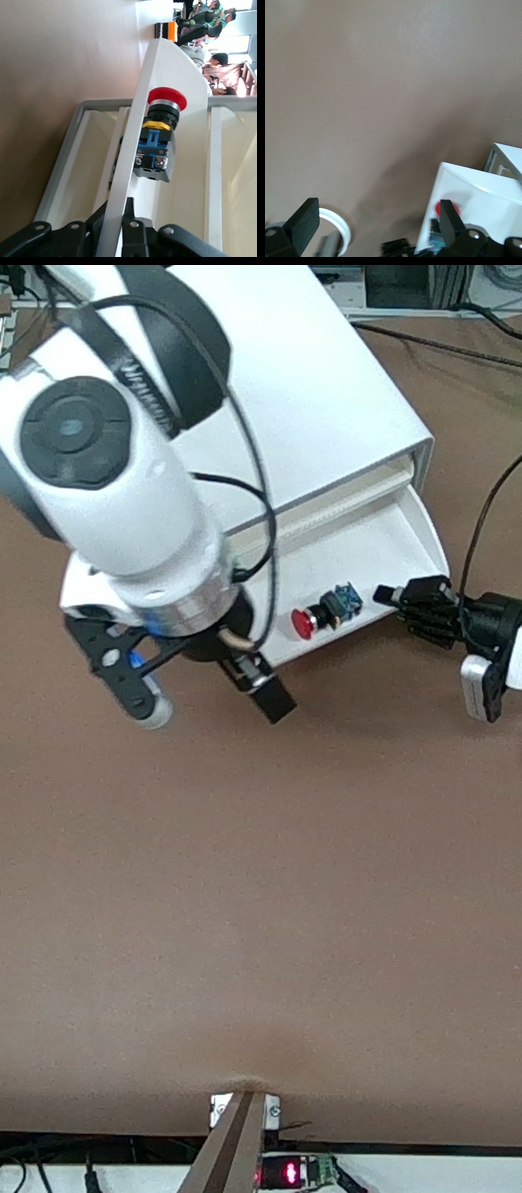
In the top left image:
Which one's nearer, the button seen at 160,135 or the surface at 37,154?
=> button seen at 160,135
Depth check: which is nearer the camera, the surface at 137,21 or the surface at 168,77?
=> surface at 168,77
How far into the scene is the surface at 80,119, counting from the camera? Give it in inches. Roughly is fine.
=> 13
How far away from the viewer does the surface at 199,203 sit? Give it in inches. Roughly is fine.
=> 10
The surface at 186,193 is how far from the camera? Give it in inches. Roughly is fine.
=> 10
